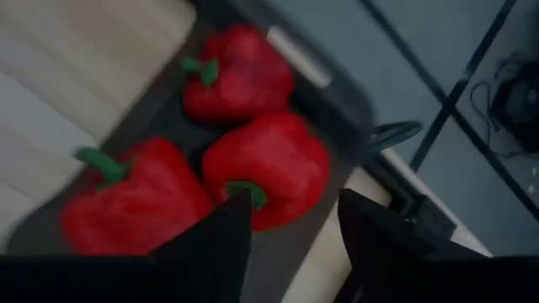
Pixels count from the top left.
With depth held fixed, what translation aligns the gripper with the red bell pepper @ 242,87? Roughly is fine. left: 3 centimeters, up: 3 centimeters
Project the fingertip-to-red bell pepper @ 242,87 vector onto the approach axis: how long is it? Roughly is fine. around 8 centimeters
